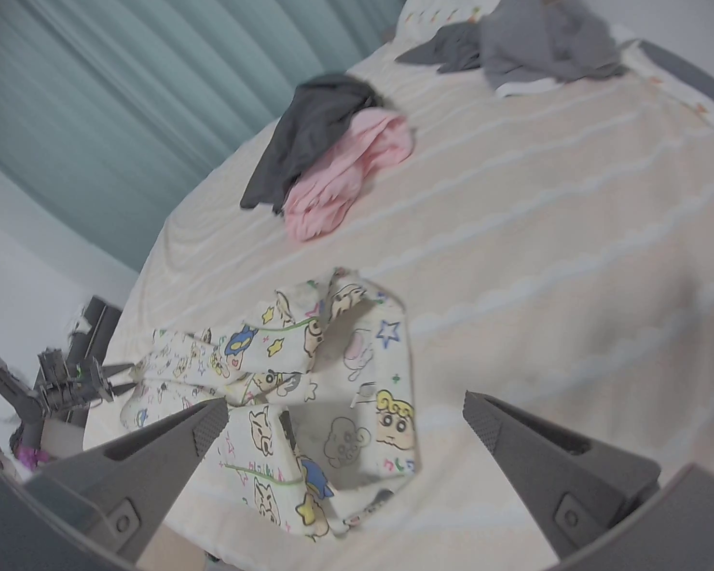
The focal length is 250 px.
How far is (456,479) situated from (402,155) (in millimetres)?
384

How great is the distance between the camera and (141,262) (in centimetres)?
197.0

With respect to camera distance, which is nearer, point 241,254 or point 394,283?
point 394,283

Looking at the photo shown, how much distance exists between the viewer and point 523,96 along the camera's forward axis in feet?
0.94

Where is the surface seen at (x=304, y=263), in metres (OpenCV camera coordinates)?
(-0.072, -0.031, 0.339)

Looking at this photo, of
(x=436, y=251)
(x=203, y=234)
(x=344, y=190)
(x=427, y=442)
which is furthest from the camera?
(x=203, y=234)

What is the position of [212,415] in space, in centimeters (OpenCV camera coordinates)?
(-5.3, 4.9, 7.8)

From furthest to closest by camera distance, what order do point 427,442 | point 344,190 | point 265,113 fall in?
point 265,113 > point 344,190 > point 427,442

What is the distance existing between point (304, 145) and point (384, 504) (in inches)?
16.20

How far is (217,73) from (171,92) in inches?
12.57

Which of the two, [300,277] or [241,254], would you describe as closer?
[300,277]

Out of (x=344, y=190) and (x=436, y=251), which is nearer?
(x=436, y=251)

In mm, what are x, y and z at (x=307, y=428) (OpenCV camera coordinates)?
(-46, 137, 218)

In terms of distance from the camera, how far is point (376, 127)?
335 mm

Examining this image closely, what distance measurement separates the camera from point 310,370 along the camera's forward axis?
0.25 metres

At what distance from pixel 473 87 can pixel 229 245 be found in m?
0.59

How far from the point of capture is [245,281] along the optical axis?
399mm

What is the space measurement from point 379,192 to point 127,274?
291.6cm

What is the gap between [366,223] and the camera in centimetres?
31.4

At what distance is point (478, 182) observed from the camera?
255mm

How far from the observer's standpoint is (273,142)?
0.35 metres

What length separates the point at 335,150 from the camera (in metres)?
0.32

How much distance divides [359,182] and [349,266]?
0.404 ft
